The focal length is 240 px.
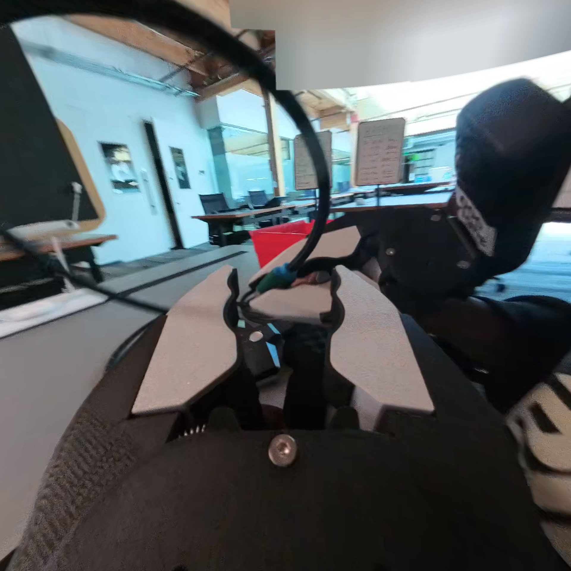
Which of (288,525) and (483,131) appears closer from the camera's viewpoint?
(288,525)

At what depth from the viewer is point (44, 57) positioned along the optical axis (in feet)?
10.617

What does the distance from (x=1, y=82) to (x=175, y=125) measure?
5.543 m

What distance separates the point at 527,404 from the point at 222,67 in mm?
6263

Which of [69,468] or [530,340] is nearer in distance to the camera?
[69,468]

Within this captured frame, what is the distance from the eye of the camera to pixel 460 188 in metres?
0.134

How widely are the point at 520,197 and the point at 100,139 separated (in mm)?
5408

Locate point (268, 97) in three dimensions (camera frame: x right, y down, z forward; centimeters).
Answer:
(-31.7, -343.1, 436.2)

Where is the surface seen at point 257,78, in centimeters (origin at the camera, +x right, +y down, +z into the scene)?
(-0.8, -5.6, 6.5)

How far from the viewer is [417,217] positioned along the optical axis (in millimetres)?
169

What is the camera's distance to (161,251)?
16.163ft

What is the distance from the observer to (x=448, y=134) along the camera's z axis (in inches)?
192.78

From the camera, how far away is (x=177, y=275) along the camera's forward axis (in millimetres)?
646

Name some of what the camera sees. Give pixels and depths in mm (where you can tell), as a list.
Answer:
- cable [318, 173]
- red bin [278, 242]: 507 mm
- dark sleeve [509, 324]: 178 mm
- small black HDMI switch [261, 341]: 258 mm
- grey table [62, 355]: 325 mm

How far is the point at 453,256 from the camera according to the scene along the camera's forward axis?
150 mm

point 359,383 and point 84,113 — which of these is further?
point 84,113

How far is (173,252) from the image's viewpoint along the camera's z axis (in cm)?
480.4

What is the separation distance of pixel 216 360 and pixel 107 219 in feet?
16.983
